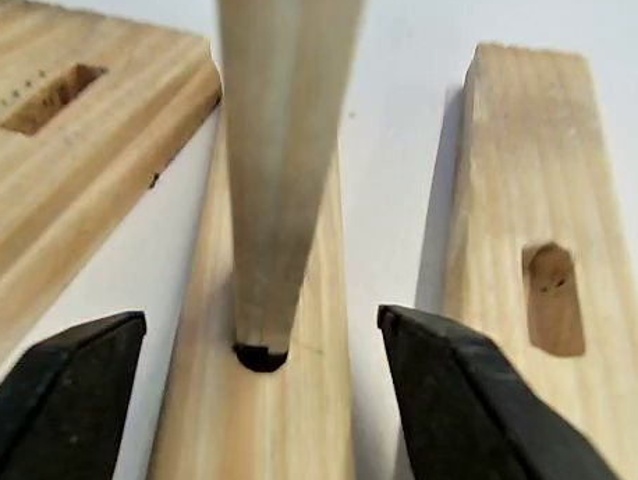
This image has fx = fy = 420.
Where along the depth axis is the spot at [474, 84], counting from the camera? Answer in centimetres. Just the number. 17.7
Camera-to-spot at [553, 120] range? Answer in centimetres. Just the number. 16.5
Next: the spot at [386, 143] or the spot at [287, 387], which is closer to the camera? spot at [287, 387]
What is the depth value of the spot at [52, 261]? Answer in centimetres. Just the number. 12.0
